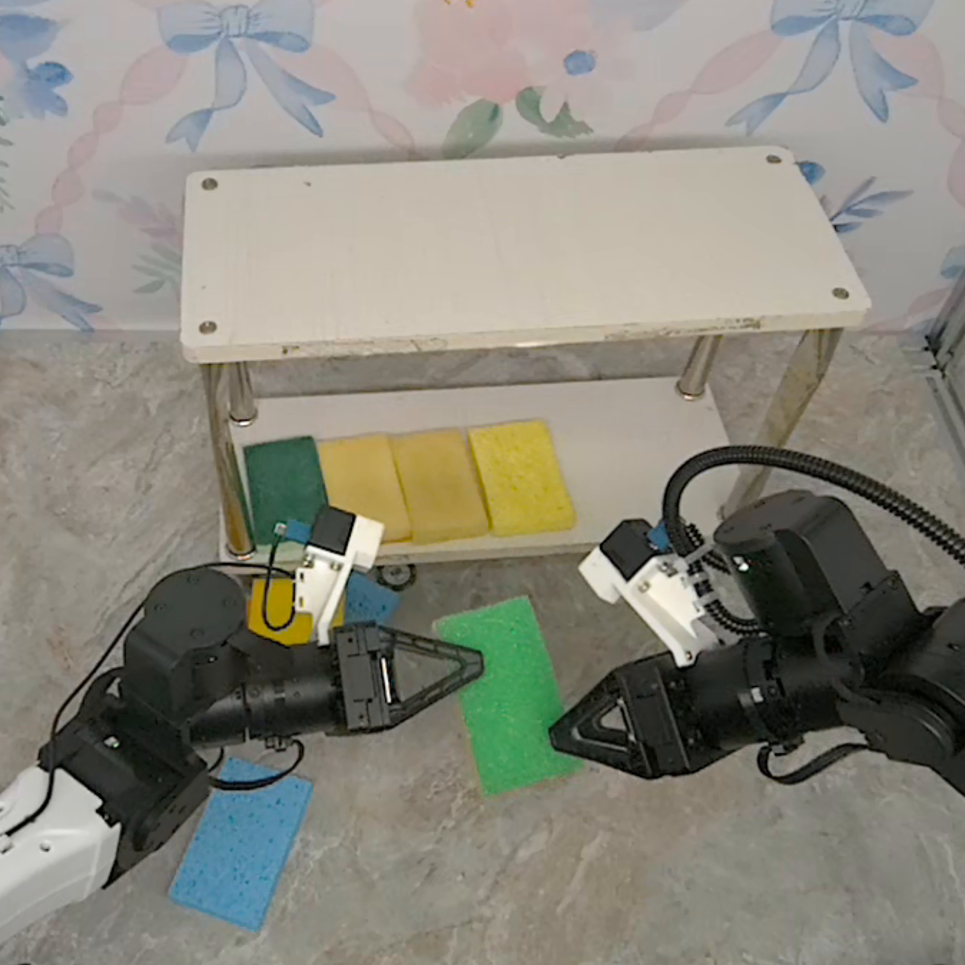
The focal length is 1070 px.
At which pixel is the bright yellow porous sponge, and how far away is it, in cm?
(524, 488), 100.3 cm
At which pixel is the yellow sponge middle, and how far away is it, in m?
(443, 500), 0.990 m
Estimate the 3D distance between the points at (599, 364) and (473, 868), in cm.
58.9
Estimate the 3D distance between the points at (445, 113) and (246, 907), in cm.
74.0
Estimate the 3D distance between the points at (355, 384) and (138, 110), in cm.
36.6
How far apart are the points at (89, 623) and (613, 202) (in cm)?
59.9
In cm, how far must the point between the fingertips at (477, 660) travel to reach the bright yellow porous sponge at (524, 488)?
32.2
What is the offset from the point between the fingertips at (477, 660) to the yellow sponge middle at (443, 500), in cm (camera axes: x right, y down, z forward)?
-0.5, -9.3, 28.3
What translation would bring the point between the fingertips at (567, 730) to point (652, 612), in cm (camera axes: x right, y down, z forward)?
4.1, -8.4, -5.2
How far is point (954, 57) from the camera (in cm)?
100.2
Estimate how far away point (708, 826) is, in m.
0.885
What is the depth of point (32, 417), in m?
1.157
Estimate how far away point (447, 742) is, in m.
0.927
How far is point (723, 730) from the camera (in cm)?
59.8
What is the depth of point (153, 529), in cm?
106.9
